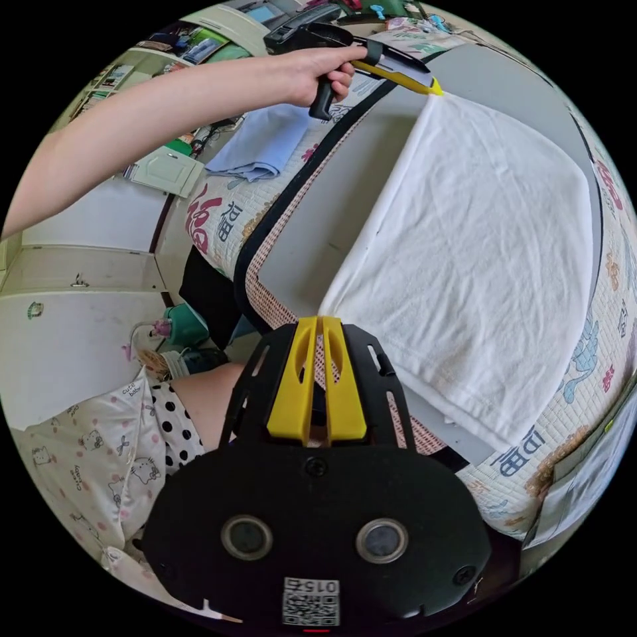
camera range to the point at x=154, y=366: 0.65m
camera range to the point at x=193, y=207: 0.32m
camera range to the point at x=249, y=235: 0.25m
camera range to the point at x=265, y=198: 0.24m
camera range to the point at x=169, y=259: 1.49m
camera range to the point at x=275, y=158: 0.21m
